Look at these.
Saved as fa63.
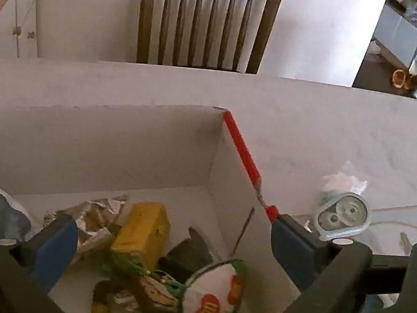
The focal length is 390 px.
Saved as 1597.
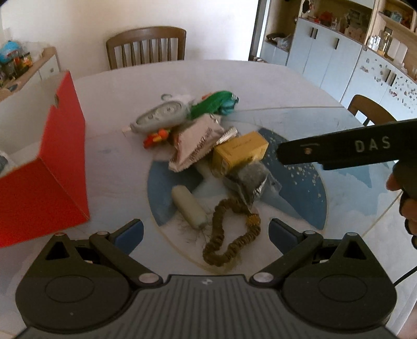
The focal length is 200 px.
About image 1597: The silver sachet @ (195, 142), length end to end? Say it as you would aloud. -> seven centimetres
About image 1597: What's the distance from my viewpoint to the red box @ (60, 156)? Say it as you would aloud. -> fifteen centimetres
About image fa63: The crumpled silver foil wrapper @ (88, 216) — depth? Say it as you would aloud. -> thirty-one centimetres
